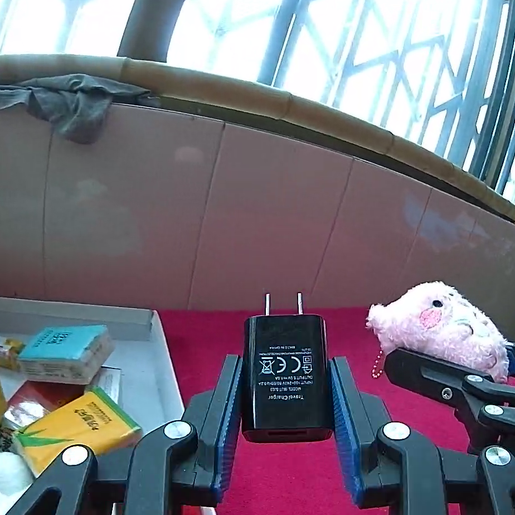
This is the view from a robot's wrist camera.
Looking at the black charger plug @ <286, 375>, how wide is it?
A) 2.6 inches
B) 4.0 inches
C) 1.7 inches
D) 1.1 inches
D
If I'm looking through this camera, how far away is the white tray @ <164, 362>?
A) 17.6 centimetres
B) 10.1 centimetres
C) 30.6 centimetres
C
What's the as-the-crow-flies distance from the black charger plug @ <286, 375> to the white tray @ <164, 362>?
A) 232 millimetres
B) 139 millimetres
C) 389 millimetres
A
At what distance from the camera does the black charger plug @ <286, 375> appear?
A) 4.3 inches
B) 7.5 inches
A
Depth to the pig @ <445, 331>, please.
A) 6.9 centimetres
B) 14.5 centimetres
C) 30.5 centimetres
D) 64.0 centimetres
B
